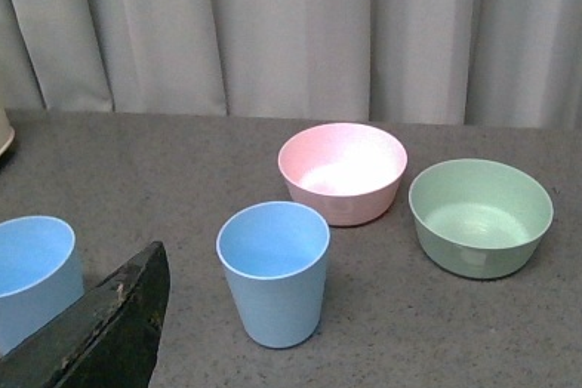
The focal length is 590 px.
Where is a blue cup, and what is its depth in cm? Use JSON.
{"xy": [271, 245], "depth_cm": 44.4}
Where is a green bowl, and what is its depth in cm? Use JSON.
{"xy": [483, 213], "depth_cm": 54.6}
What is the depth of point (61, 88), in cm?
71.0
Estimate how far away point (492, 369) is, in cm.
40.7
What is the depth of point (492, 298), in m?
0.463
